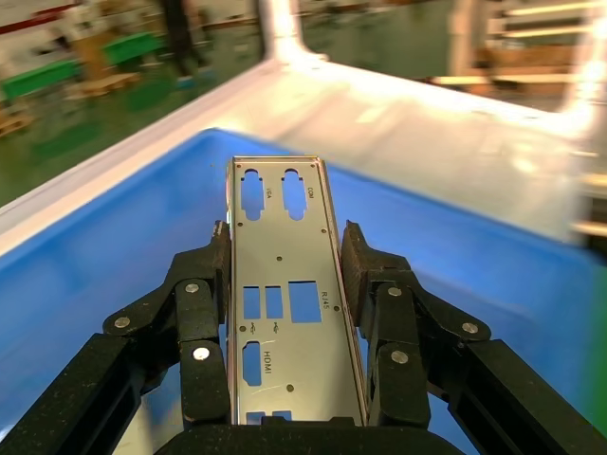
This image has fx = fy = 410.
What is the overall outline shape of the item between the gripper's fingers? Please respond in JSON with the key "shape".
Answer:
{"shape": "rectangle"}
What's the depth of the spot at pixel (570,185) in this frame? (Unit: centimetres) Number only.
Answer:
46.7
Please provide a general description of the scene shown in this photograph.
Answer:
A black two-fingered gripper holds a thin metal plate with various cut-outs above a blue container. The background is blurred and shows a green floor, a pale frame or edge around the container, and assorted objects in what appears to be an indoor work area.
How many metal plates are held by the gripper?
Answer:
One metal plate.
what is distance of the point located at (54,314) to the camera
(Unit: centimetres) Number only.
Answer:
33.2
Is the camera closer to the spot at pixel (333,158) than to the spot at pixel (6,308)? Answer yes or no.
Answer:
no
